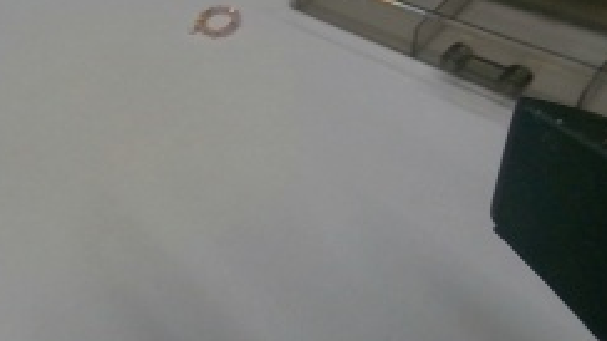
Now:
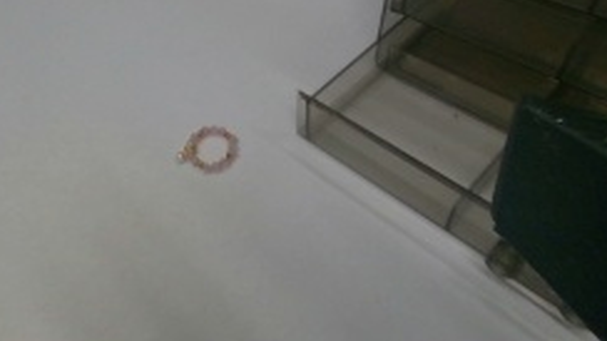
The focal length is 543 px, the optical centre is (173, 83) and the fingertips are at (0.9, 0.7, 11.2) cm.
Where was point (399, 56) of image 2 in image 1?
out of view
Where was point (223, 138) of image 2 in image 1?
[227, 13]
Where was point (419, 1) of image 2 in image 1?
out of view
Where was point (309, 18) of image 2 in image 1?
out of view
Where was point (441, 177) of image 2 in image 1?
[405, 5]
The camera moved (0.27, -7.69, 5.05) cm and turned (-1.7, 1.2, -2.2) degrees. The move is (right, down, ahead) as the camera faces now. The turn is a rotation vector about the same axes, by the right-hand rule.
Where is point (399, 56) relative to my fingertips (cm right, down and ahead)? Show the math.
Match in image 1: out of view, so can't triangulate
Depth by eye ≈ 28.9 cm
Right of the camera = (x - centre x) × depth / focal length = (399 - 173) × 28.9 / 543 = 12.0 cm
Down from the camera = (y - centre y) × depth / focal length = (56 - 83) × 28.9 / 543 = -1.4 cm
From the fingertips = (right, down, depth) - fingertips = (12.0, -1.4, 28.9) - (0.9, 0.7, 11.2) = (11.1, -2.1, 17.7) cm
Between the fingers? no
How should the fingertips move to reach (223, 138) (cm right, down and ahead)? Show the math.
Match in image 1: (227, 13)
Lens distortion: small
With the camera's turn undone = (227, 13) rotated by (1.7, -1.2, 2.2) degrees = (219, -1)
Disparity in y = -1 - 138 = -139 px
Pixels from centre = -1 - 83 = -84 px
Depth = (focal length × move down - pixels from centre × move ahead) / disparity = (543 × (-7.69) - (-84) × 5.05) / (-139) = (-4175.67 - (-424.2)) / (-139) = -3751.47 / (-139) = 27.0 cm
Right of the camera = (x - centre x) × depth / focal length = (223 - 173) × 27.0 / 543 = 2.5 cm
Down from the camera = (y - centre y) × depth / focal length = (138 - 83) × 27.0 / 543 = 2.7 cm
From the fingertips = (right, down, depth) - fingertips = (2.5, 2.7, 27.0) - (0.9, 0.7, 11.2) = (1.6, 2.0, 15.8) cm
Between the fingers? no
